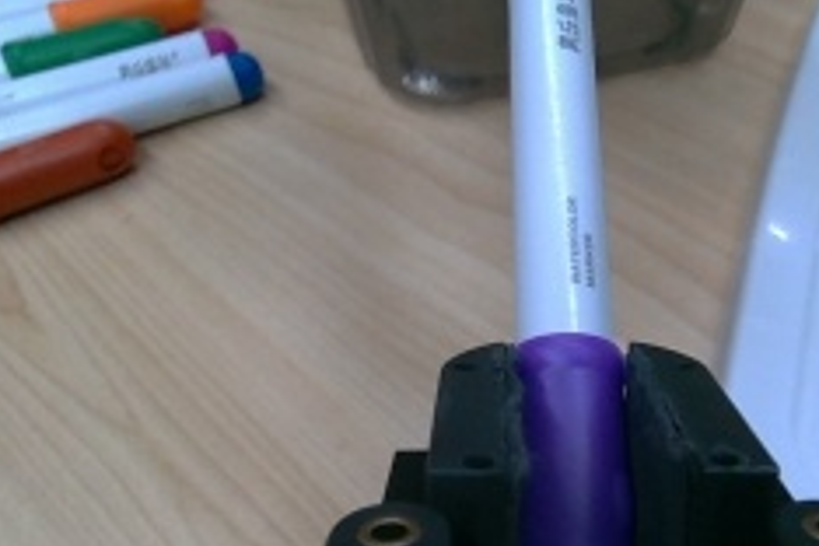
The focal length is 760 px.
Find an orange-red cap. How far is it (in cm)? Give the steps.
Pixel: (68, 162)
Edges: (34, 140), (53, 196)
Size in pixels = sqrt((53 - 34)**2 + (196 - 140)**2) = 59 px
Real size ~ 1.6 cm
Distance = focal length * real size / size in pixels = 760 * 1.6 / 59 = 20.6 cm
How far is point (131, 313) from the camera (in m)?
0.20
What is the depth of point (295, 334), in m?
0.20
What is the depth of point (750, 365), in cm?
18.0
